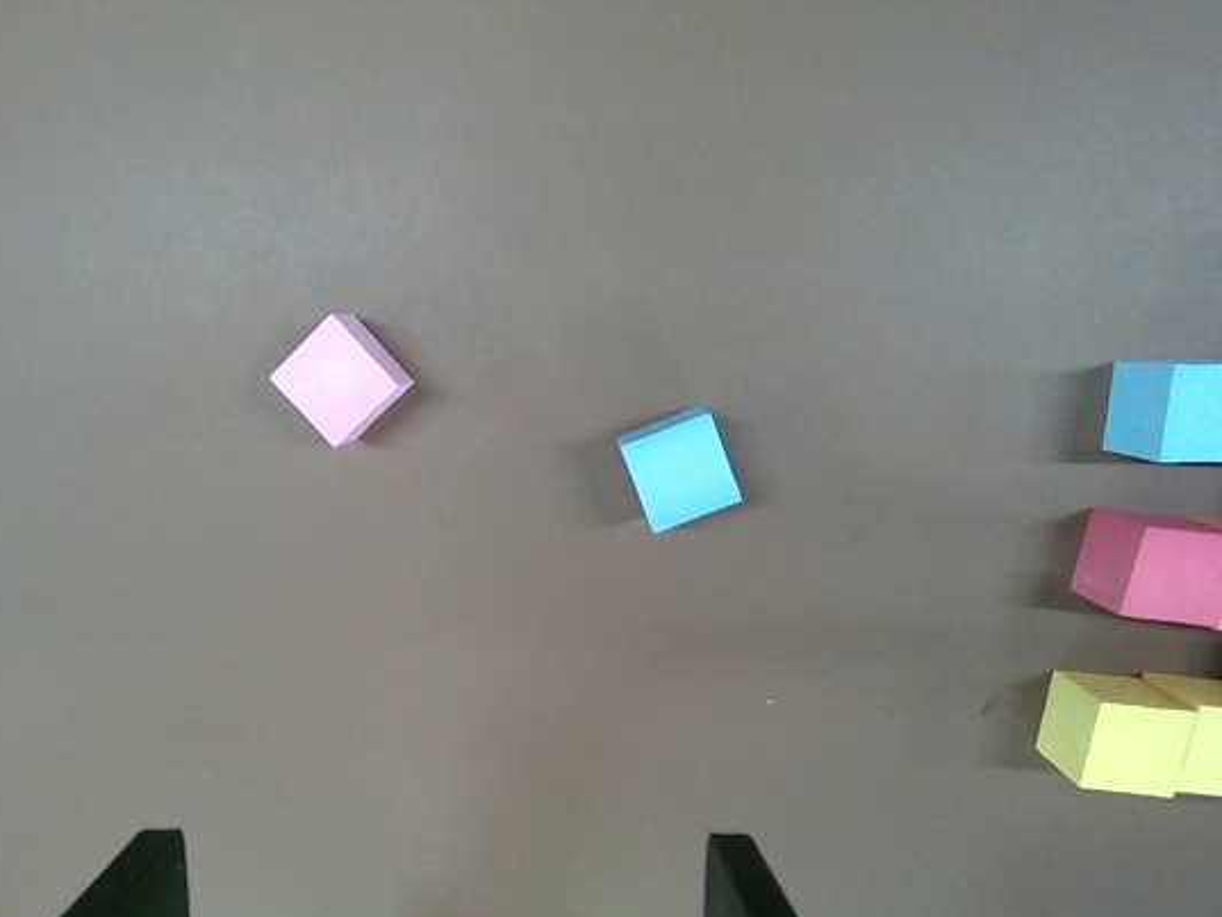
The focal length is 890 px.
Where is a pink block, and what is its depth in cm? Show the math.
Pixel: (340, 376)
Endpoints: (305, 339), (377, 417)
Span in the image = √((377 − 305)² + (417 − 339)²) = 106 px
Actual span ≈ 6.7 cm
Distance from the camera = focal length × actual span / span in the image = 890 × 6.7 / 106 = 56.3 cm
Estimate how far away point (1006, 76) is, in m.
0.54
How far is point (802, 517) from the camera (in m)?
0.62
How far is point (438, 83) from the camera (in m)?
0.57
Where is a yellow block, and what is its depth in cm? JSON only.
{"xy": [1113, 733], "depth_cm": 57.4}
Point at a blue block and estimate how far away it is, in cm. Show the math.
Pixel: (679, 463)
Endpoints: (662, 421), (698, 517)
Span in the image = √((698 − 662)² + (517 − 421)²) = 103 px
Actual span ≈ 6.5 cm
Distance from the camera = focal length × actual span / span in the image = 890 × 6.5 / 103 = 56.2 cm
